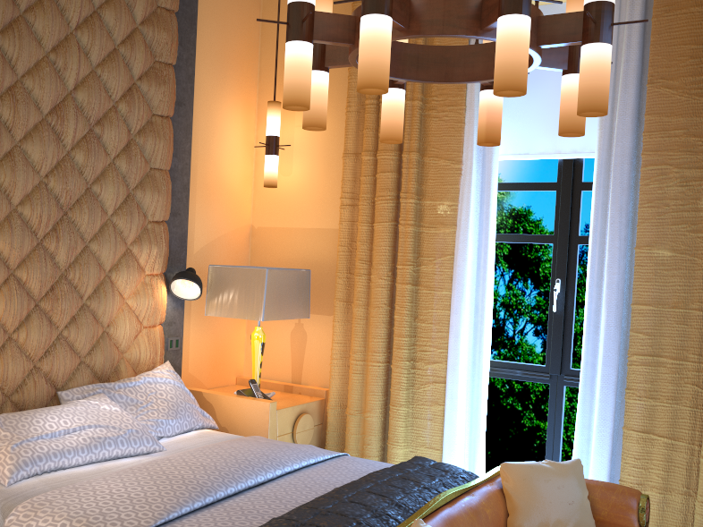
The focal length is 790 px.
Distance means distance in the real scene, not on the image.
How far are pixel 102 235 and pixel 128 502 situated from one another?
64.9 inches

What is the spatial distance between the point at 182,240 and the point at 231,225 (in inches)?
21.4

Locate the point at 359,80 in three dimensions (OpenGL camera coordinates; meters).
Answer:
(0.02, 0.49, -2.17)

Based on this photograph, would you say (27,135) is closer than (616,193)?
Yes

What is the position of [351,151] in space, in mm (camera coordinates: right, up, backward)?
(1, 660, -4720)

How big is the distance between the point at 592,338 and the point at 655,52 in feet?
4.72

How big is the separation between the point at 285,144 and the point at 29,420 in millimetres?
2507

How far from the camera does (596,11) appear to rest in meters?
2.35

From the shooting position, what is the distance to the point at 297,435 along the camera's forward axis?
455cm

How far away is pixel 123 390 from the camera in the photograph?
3.99m

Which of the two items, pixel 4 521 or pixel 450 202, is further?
pixel 450 202

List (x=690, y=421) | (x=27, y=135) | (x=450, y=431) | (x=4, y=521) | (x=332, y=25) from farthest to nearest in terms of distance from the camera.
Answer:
(x=450, y=431) → (x=690, y=421) → (x=27, y=135) → (x=4, y=521) → (x=332, y=25)

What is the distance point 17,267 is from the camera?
3585 millimetres

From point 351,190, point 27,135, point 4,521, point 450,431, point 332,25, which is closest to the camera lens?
point 332,25

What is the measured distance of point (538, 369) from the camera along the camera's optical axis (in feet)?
15.1

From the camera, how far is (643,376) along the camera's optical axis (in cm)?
395

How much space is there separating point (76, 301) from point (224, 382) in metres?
1.47

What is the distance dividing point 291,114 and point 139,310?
1.69 metres

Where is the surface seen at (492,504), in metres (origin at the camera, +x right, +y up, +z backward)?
(0.56, -0.95, -3.15)

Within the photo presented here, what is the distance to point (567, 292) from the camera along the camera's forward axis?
453cm

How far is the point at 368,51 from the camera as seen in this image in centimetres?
216

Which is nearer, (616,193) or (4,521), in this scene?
(4,521)

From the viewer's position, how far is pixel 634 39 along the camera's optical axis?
13.2 ft
